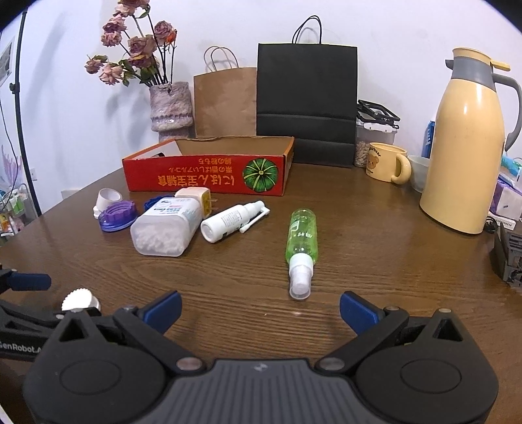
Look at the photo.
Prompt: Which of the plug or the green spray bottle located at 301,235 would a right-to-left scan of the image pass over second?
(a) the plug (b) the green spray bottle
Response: a

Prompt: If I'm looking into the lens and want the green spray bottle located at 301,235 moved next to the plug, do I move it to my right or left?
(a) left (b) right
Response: b

